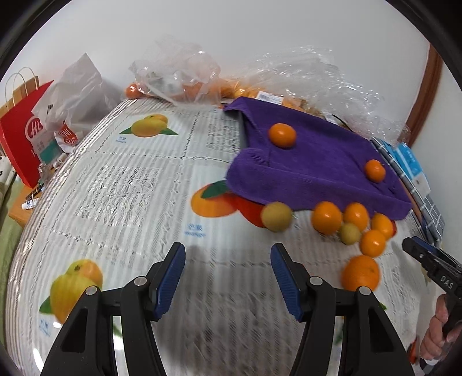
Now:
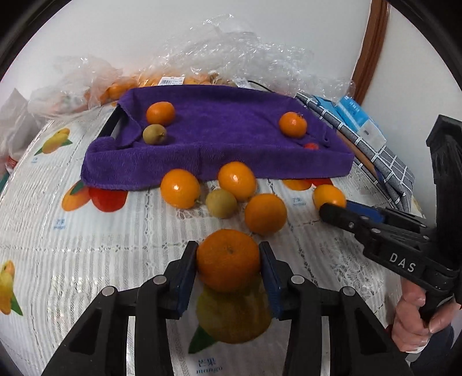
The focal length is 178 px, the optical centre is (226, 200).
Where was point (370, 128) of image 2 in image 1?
[421, 179]
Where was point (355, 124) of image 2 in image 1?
[409, 172]
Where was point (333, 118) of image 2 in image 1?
[398, 167]
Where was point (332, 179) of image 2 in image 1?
[395, 221]
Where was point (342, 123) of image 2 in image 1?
[404, 173]
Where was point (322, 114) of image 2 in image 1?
[390, 162]
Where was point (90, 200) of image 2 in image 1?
[237, 211]
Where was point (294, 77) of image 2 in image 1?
[365, 116]
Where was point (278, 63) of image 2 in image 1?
[354, 101]
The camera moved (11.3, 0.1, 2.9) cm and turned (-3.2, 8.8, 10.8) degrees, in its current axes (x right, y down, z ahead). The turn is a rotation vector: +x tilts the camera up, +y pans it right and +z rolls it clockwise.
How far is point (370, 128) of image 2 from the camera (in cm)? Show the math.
Match in image 1: (421, 179)
Lens distortion: too large to triangulate
Depth ≈ 25.7 cm
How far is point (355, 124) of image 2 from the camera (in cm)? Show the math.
Match in image 1: (409, 172)
Lens distortion: too large to triangulate
Depth ≈ 28.7 cm
